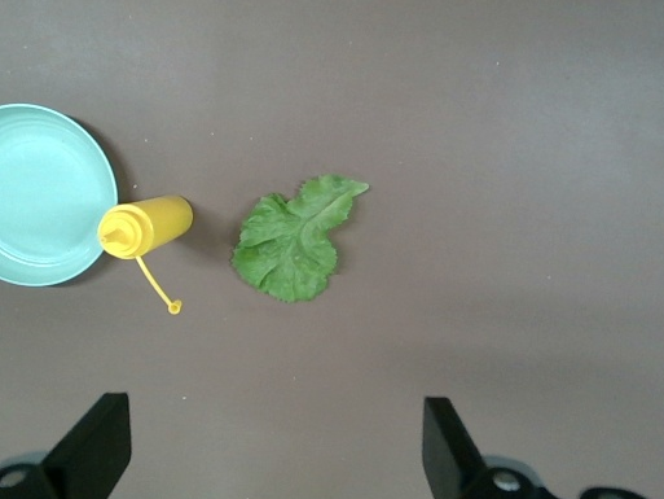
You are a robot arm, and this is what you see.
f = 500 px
If we only count the gripper's forward direction, how far is the lettuce leaf from the fingertips?
a) 39.2 cm b) 70.9 cm
a
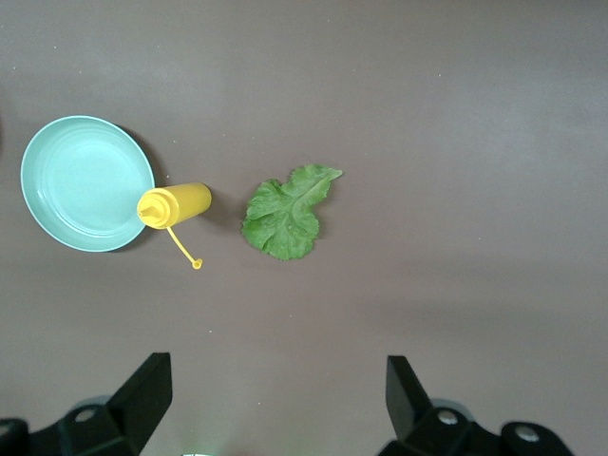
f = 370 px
If we only count the gripper's forward direction, how far is the leaf from the fingertips?
a) 38.7 cm b) 20.0 cm
a
